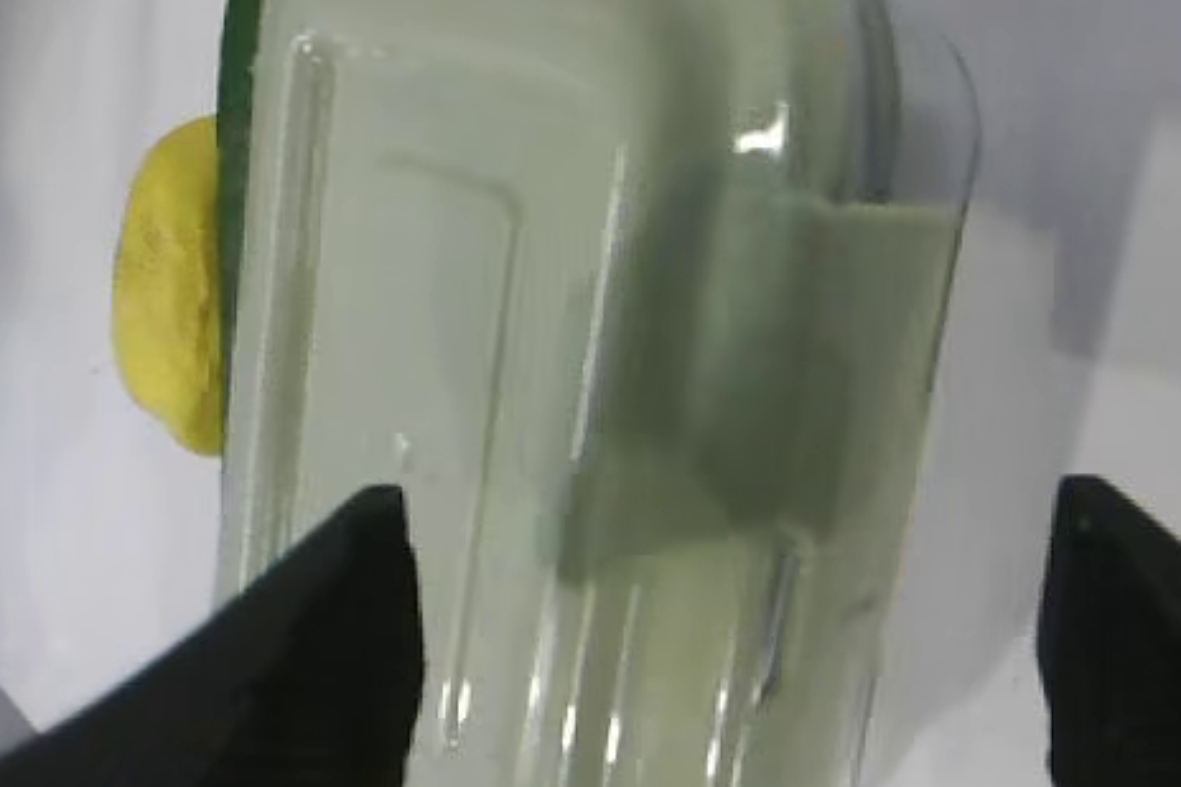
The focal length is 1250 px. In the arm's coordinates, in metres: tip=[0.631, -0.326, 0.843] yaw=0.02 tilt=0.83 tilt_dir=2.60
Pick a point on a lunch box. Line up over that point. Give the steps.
Lunch box: at (589, 380)
Where the gripper would land: (802, 545)
Offset right in the picture ~ -0.017 m
Offset up in the picture ~ 0.018 m
Picture right, in the arm's axes = (cos(yaw), sin(yaw)) = (cos(0.02), sin(0.02)) = (1.000, 0.020)
Picture up, in the arm's axes = (-sin(yaw), cos(yaw)) = (-0.020, 1.000)
Move = offset right * picture right + offset up * picture up = -0.017 * (1.000, 0.020) + 0.018 * (-0.020, 1.000) = (-0.017, 0.018) m
New position = tip + move = (0.631, -0.326) + (-0.017, 0.018) = (0.614, -0.308) m
Length of the move = sqrt((-0.017)**2 + 0.018**2) = 0.025 m
Lined up before the move (within 0.02 m)? 0.025 >= 0.02, so no
